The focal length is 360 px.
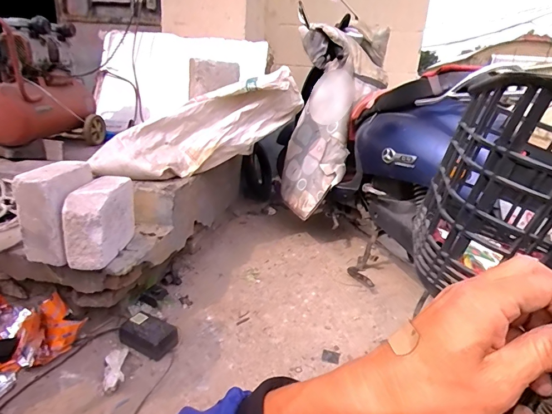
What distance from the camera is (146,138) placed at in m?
1.26

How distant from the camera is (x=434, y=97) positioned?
1089mm

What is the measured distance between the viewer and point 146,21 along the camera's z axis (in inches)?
69.60

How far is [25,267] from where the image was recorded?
95.2 centimetres

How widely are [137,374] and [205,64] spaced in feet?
3.63

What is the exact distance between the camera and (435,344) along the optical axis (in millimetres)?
212

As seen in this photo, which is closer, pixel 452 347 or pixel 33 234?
pixel 452 347

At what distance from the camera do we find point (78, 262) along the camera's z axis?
0.89 metres

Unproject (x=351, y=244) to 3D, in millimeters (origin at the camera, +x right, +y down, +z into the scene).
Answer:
(354, 174, 1698)

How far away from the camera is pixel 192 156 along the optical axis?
132.5cm

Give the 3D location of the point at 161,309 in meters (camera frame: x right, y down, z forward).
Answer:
(-0.364, 0.323, 1.144)

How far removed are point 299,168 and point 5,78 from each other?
3.601ft

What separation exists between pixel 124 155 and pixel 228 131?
388mm

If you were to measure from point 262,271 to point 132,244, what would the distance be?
0.55 meters

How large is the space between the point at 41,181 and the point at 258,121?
81.2 cm

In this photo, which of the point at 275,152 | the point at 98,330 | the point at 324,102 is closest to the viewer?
the point at 98,330

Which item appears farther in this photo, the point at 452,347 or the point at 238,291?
the point at 238,291

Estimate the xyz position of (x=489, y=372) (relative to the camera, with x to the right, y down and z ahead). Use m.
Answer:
(0.119, 0.092, 0.201)

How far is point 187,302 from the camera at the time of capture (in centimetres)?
120.7

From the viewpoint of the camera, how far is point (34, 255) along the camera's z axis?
0.88 m

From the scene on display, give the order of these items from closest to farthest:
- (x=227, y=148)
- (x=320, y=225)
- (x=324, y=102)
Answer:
(x=227, y=148)
(x=324, y=102)
(x=320, y=225)

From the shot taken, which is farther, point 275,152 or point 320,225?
point 275,152

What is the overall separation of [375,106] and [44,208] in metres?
1.07
